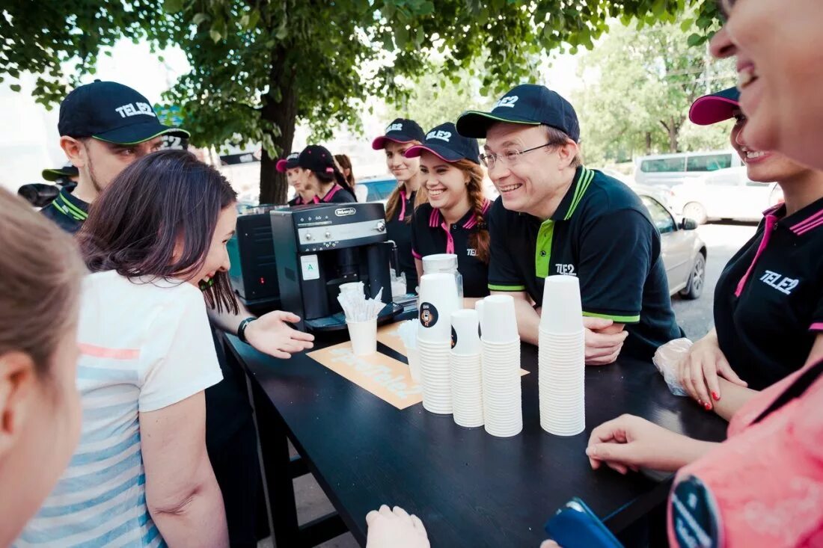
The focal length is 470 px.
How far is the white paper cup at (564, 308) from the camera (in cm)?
109.8
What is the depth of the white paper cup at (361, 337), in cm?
184.2
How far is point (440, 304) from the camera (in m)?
1.299
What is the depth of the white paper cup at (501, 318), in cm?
111.0
